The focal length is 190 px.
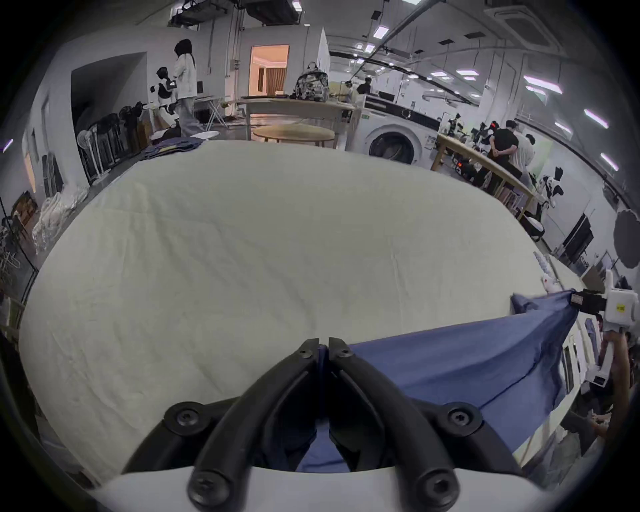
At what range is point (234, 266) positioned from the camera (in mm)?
273

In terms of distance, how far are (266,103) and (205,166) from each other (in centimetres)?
98.1

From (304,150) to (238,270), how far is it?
0.626m

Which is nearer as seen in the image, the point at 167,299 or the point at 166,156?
the point at 167,299

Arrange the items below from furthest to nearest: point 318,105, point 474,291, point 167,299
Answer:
point 318,105
point 474,291
point 167,299

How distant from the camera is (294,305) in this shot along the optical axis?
0.825 feet

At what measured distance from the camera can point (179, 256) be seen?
0.863 ft

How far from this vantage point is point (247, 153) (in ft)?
1.997

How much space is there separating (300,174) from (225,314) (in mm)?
442

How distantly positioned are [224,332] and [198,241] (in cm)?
17.7

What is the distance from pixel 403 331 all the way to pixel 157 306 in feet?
1.179

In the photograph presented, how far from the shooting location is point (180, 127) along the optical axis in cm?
213.8

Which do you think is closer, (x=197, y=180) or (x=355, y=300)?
(x=355, y=300)

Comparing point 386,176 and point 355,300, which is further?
point 386,176

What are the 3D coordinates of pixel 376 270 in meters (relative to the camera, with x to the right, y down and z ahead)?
(0.096, 0.025, 0.316)

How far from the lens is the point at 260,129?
1.430 metres

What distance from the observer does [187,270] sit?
250mm

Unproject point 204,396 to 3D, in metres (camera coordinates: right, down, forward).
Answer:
(-0.131, 0.159, 0.149)

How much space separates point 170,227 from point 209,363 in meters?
0.275

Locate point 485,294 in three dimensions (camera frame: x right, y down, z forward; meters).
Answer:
(0.366, 0.084, 0.313)

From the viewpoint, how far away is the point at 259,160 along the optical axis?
564 millimetres

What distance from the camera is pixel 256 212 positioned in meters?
0.369

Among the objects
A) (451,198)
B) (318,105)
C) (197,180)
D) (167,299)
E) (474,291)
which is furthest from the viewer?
(318,105)
